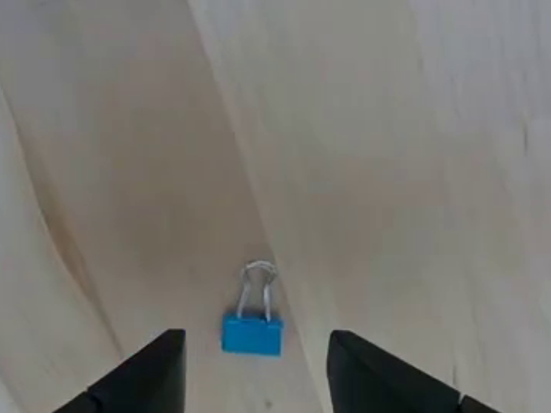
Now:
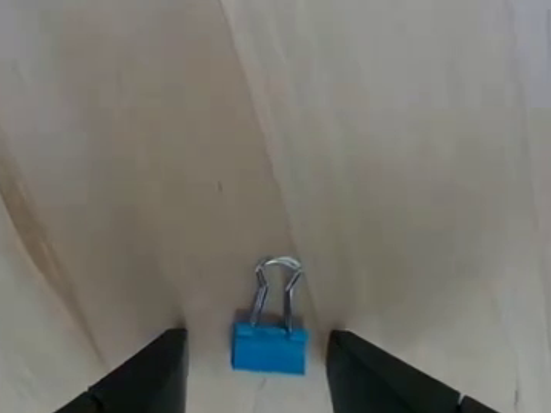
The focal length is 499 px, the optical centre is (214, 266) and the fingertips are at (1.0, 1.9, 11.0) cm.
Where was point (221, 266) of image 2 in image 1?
[214, 268]
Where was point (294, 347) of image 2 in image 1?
[272, 333]
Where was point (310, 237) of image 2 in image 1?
[283, 243]
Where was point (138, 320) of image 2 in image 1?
[149, 312]
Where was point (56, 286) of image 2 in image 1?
[82, 285]
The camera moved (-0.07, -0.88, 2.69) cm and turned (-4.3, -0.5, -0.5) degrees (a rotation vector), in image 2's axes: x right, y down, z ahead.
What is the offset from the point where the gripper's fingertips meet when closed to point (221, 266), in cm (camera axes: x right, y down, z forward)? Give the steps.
Same point in image 1: (214, 268)
Lens distortion: small
With the camera's turn undone = (214, 268) rotated by (4.3, 0.5, 0.5) degrees = (219, 231)
Disparity in y = 231 − 266 = -35 px
Pixels from centre = 231 − 266 = -35 px
Depth = (focal length × move down − pixels from centre × move ahead) / disparity = (499 × (-0.88) − (-35) × 2.69) / (-35) = (-439.12 − (-94.15)) / (-35) = -344.97 / (-35) = 9.9 cm
Right of the camera = (x − centre x) × depth / focal length = (221 − 214) × 9.9 / 499 = 0.1 cm
Down from the camera = (y − centre y) × depth / focal length = (266 − 266) × 9.9 / 499 = 0.0 cm
From the fingertips = (right, down, depth) − fingertips = (0.1, 0.0, 9.9) − (1.0, 1.9, 11.0) = (-0.9, -1.9, -1.1) cm
Between the fingers? no
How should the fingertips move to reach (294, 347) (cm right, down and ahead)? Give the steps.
Same point in image 1: (272, 333)
Lens distortion: small
With the camera's turn undone = (272, 333) rotated by (4.3, 0.5, 0.5) degrees = (276, 296)
Disparity in y = 296 − 347 = -51 px
Pixels from centre = 296 − 266 = 30 px
Depth = (focal length × move down − pixels from centre × move ahead) / disparity = (499 × (-0.88) − 30 × 2.69) / (-51) = (-439.12 − 80.7) / (-51) = -519.82 / (-51) = 10.2 cm
Right of the camera = (x − centre x) × depth / focal length = (294 − 214) × 10.2 / 499 = 1.6 cm
Down from the camera = (y − centre y) × depth / focal length = (347 − 266) × 10.2 / 499 = 1.7 cm
From the fingertips = (right, down, depth) − fingertips = (1.6, 1.7, 10.2) − (1.0, 1.9, 11.0) = (0.6, -0.2, -0.8) cm
Between the fingers? yes
